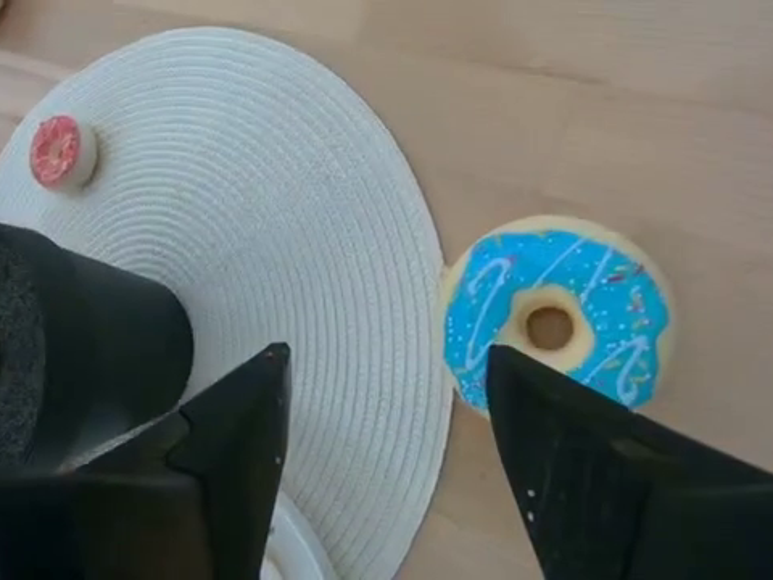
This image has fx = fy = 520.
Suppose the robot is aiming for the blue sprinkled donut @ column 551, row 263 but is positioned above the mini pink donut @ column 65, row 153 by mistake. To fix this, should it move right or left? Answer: right
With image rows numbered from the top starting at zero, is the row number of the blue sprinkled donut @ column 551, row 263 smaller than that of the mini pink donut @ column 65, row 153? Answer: no
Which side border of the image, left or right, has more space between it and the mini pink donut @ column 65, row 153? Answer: right
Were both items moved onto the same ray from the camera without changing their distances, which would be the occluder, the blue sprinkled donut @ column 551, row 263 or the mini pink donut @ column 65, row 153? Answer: the blue sprinkled donut
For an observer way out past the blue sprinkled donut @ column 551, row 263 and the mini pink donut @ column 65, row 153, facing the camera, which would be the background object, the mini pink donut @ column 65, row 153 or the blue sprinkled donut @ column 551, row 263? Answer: the blue sprinkled donut
